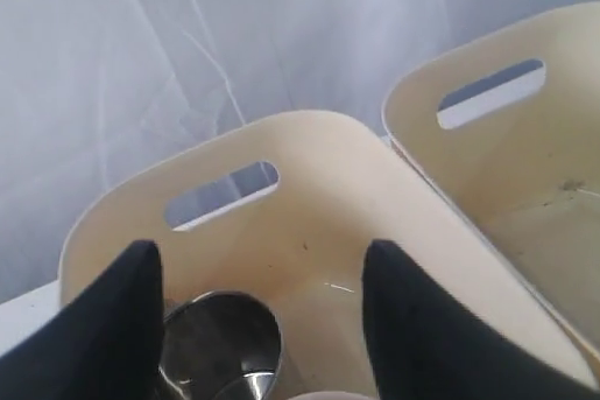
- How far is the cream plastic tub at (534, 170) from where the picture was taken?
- 409 millimetres
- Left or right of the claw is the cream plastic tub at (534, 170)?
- Right
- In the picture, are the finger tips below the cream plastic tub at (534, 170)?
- Yes
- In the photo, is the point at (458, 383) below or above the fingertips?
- Below
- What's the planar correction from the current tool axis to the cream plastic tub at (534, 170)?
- Right by 195 millimetres, down by 100 millimetres
